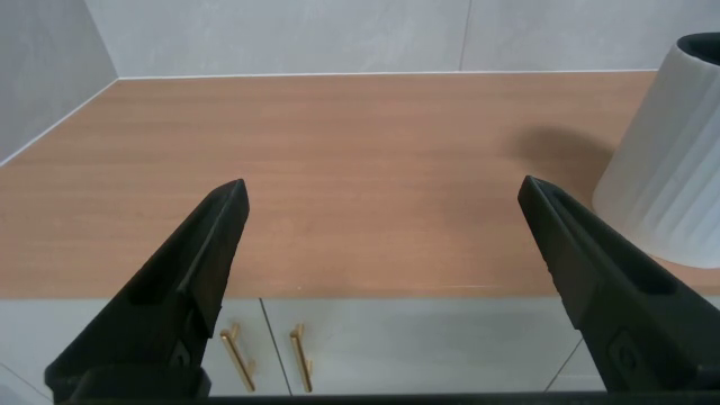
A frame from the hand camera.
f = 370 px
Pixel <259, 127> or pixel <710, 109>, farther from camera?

pixel <259, 127>

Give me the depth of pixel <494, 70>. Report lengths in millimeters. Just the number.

851

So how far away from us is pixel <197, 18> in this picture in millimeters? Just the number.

761

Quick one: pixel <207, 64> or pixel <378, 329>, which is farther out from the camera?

pixel <207, 64>

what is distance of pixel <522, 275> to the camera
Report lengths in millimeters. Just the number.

387

